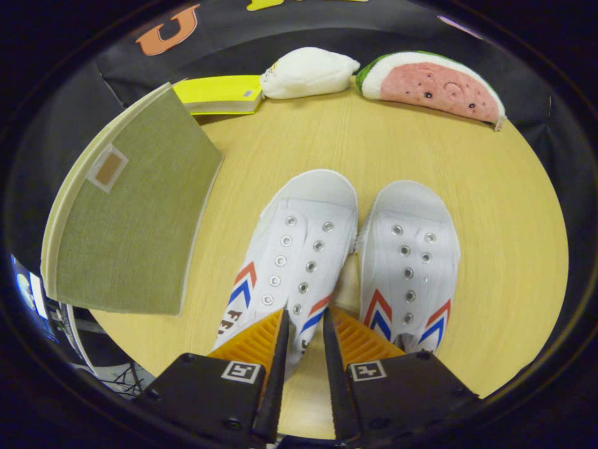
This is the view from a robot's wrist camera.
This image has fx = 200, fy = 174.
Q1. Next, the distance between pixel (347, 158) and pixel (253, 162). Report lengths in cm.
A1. 12.6 cm

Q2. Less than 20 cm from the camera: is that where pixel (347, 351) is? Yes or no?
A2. yes

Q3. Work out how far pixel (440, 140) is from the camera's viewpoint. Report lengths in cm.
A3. 22.4 cm

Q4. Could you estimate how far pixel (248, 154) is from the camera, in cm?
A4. 27.5 cm

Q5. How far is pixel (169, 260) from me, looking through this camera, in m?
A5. 0.186 m

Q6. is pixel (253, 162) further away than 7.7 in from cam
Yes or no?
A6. yes

